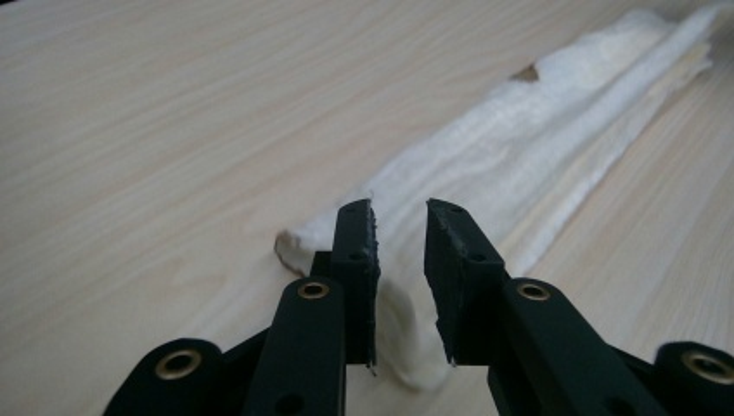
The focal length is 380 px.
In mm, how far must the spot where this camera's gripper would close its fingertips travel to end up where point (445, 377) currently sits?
61

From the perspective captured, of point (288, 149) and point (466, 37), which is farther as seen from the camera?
point (466, 37)

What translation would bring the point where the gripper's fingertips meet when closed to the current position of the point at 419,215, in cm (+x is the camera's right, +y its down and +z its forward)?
(1.5, -0.4, 6.5)

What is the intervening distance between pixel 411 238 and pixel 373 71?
0.439 feet

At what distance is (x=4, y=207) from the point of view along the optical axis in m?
0.188

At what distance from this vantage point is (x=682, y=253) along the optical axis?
0.165m

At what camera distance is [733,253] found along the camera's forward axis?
164mm

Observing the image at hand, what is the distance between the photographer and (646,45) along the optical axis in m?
0.254

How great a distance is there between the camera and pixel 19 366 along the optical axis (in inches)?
5.58

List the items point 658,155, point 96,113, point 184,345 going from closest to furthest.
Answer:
1. point 184,345
2. point 658,155
3. point 96,113

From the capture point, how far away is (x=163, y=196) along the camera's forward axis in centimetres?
19.0

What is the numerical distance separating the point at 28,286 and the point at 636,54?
36.2 centimetres

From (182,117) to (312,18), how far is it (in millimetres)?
138

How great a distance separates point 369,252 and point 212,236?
119 millimetres

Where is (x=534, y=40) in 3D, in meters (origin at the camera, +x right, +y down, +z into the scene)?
(0.122, -0.122, 0.273)

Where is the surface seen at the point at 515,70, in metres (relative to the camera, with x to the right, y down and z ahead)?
(0.099, -0.093, 0.251)

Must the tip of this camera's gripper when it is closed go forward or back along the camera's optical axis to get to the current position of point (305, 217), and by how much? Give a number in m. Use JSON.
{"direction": "forward", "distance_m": 0.067}

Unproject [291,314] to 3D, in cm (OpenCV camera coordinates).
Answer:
(-1.3, 1.8, 6.5)

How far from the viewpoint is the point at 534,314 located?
0.213ft

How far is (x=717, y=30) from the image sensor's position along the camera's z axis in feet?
0.878

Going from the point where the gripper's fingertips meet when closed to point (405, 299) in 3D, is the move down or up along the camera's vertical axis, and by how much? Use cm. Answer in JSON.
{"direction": "down", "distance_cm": 2.6}

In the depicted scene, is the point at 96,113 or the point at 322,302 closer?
the point at 322,302

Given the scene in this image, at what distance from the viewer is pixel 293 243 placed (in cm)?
16.2

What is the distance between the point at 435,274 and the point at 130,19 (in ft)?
1.116

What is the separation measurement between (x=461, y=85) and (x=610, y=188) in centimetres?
10.7

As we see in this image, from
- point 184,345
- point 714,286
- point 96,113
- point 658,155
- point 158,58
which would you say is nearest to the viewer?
point 184,345
